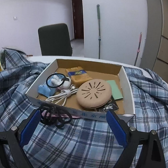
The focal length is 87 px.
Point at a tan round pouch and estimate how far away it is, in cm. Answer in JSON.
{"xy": [93, 93], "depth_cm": 18.2}
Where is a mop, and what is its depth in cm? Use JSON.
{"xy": [99, 28], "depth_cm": 99.9}
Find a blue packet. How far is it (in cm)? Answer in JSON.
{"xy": [44, 89], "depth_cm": 21.5}
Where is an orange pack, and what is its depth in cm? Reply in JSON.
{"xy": [79, 75], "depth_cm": 24.4}
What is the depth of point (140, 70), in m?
0.304
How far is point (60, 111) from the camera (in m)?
0.163
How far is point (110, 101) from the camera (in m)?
0.173
